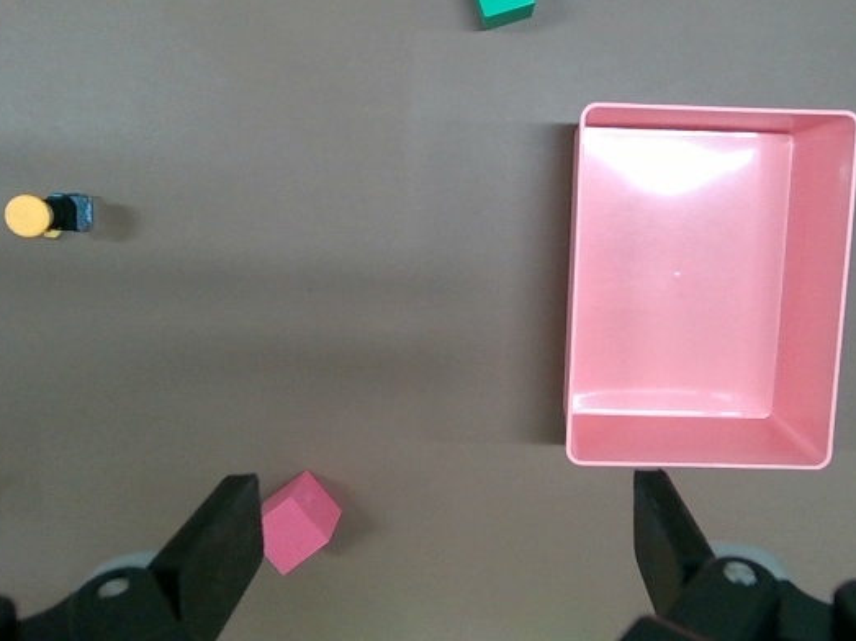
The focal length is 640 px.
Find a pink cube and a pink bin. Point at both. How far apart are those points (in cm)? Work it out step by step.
Pink cube: at (298, 514), depth ≈ 60.8 cm
Pink bin: at (709, 247), depth ≈ 65.0 cm
Gap across the image ≈ 48.4 cm
Depth gap = 65.0 - 60.8 = 4.2 cm
Straight-line distance = √(gap across the image² + depth gap²) = √(48.4² + 4.2²) = 48.6 cm
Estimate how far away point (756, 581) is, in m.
0.101
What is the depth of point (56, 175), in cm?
63.8
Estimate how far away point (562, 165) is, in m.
0.641
